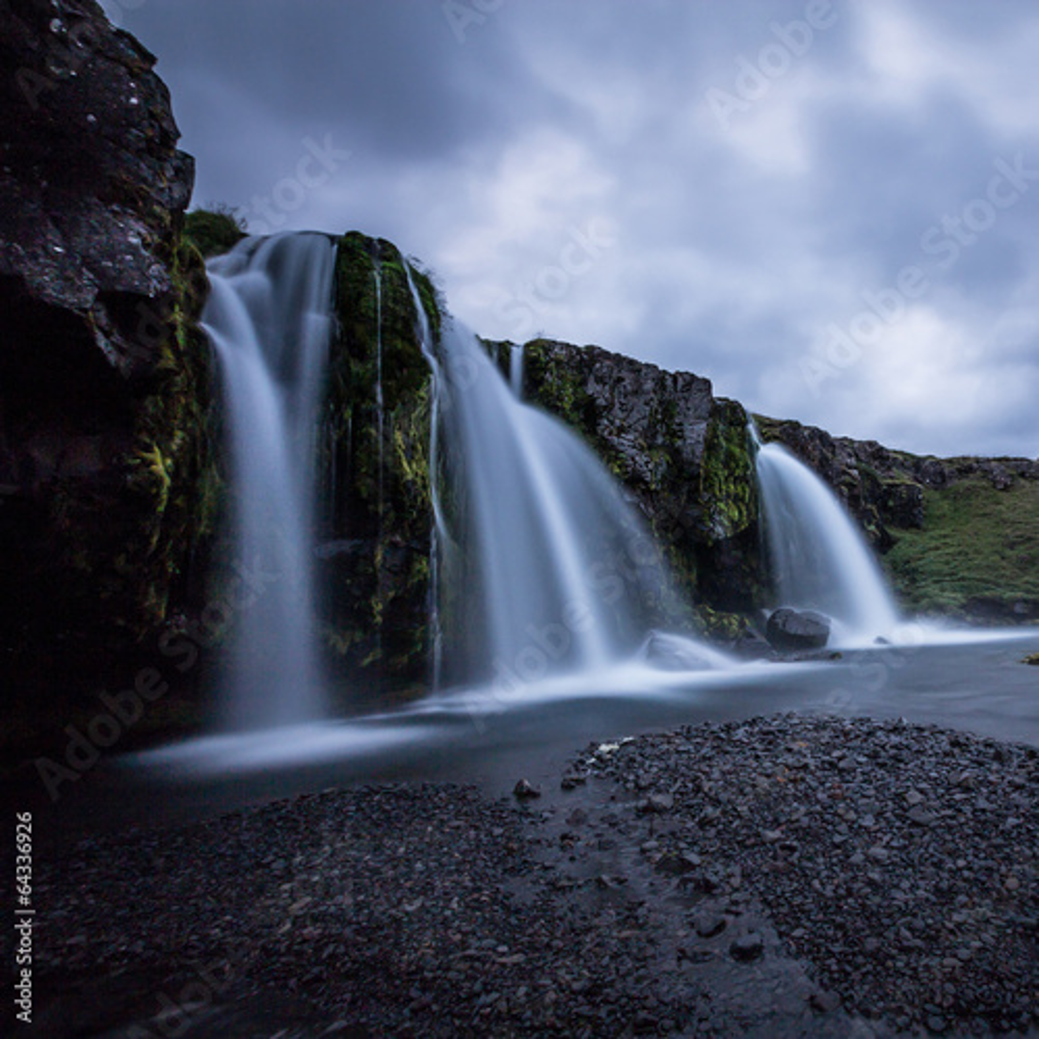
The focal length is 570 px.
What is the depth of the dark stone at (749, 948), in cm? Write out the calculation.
Opposite edges: (729, 946), (764, 946)
Physical span ≈ 20.3 cm
Span in pixels = 764 − 729 = 35 px
Distance from the camera = focal length × physical span / span in pixels = 570 × 20.3 / 35 = 330.6 cm
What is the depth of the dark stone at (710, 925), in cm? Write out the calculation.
Opposite edges: (693, 923), (727, 923)
Physical span ≈ 20.9 cm
Span in pixels = 727 − 693 = 34 px
Distance from the camera = focal length × physical span / span in pixels = 570 × 20.9 / 34 = 350.4 cm
